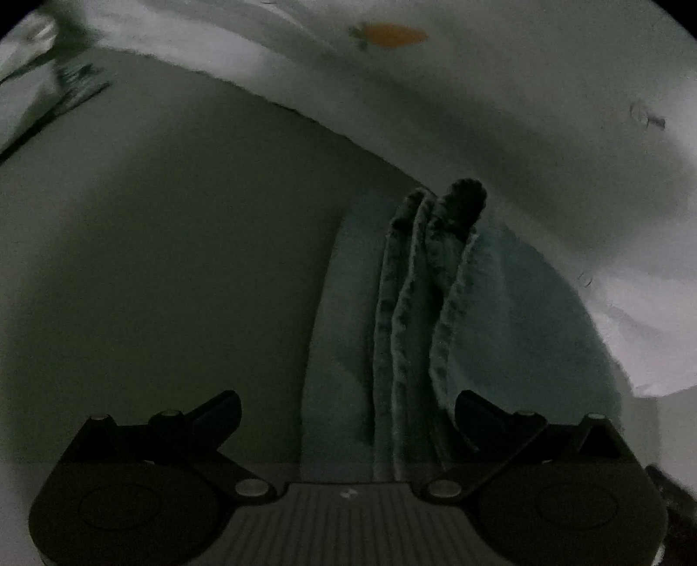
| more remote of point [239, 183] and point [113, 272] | point [239, 183] |
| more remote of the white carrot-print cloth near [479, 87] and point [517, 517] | white carrot-print cloth near [479, 87] |
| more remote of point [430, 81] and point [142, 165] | point [430, 81] |
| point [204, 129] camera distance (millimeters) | 239 |
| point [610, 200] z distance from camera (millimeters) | 256 |
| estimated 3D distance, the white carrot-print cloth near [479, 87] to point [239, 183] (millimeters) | 232 |
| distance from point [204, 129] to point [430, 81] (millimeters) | 215 |
